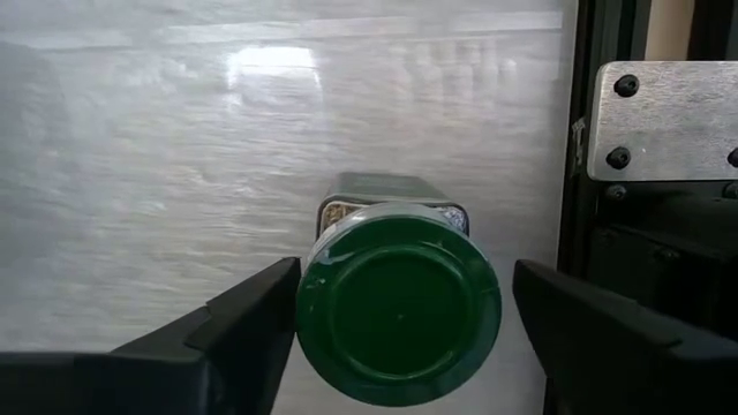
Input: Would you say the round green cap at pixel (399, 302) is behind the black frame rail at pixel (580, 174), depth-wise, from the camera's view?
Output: nope
